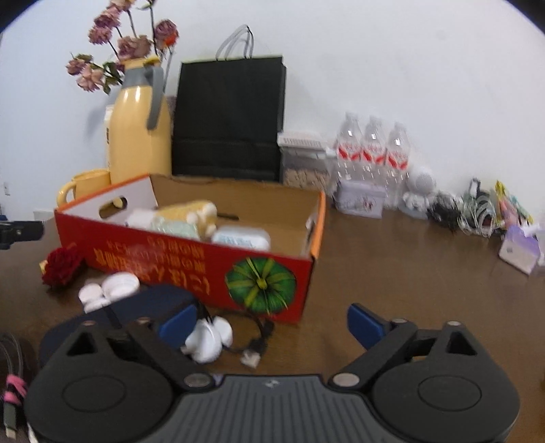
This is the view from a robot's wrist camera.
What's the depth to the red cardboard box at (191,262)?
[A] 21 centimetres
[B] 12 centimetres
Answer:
A
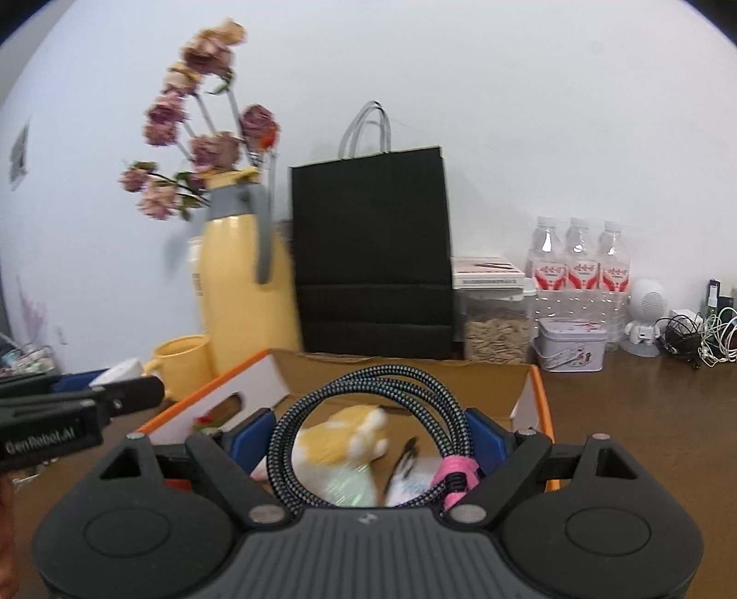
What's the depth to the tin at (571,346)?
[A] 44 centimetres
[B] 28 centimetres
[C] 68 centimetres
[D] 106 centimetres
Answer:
A
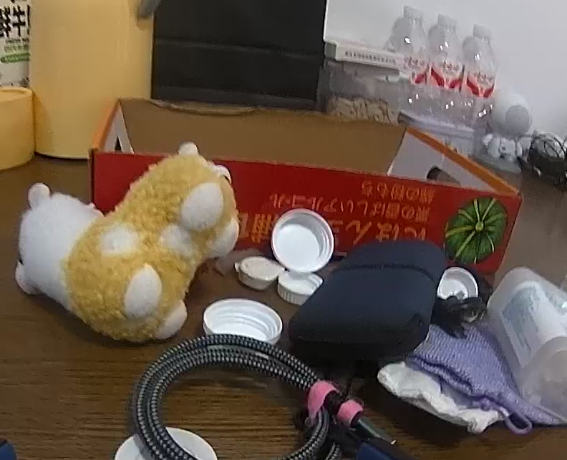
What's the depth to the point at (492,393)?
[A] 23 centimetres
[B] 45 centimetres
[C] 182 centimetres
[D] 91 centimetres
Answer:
A
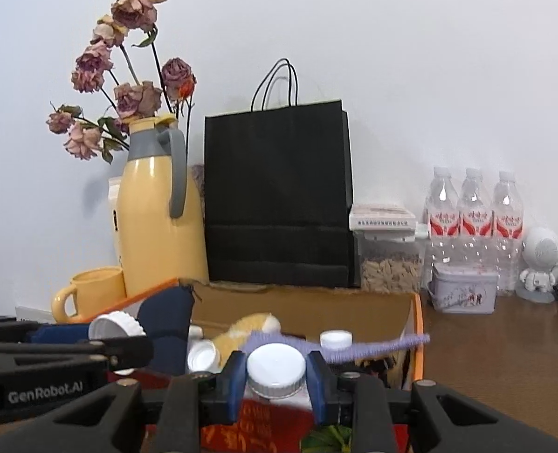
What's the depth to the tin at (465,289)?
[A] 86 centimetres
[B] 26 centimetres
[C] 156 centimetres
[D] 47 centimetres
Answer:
D
